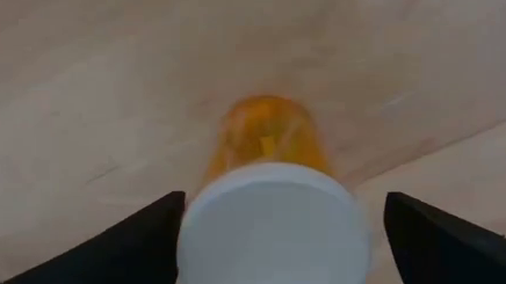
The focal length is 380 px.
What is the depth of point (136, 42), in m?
0.135
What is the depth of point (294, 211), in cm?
7.9
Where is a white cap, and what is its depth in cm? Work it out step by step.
Location: (273, 247)
Opposite edges: (178, 246), (369, 246)
Span in pixels = 369 - 178 = 191 px
Actual span ≈ 4.2 cm
Distance = focal length × actual span / span in pixels = 380 × 4.2 / 191 = 8.4 cm
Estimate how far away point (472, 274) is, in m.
0.070
